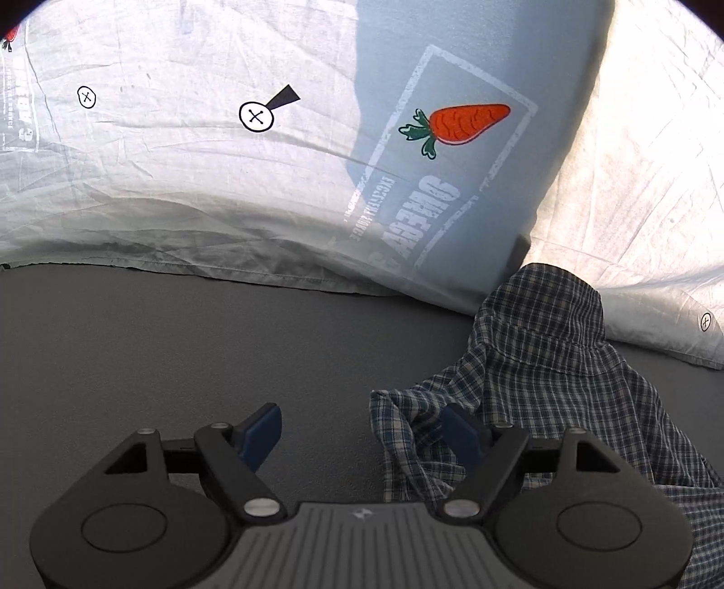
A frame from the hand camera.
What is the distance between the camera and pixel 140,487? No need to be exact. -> Approx. 6 centimetres.
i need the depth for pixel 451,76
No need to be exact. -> Approx. 16 centimetres.
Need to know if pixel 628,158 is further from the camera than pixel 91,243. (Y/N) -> N.
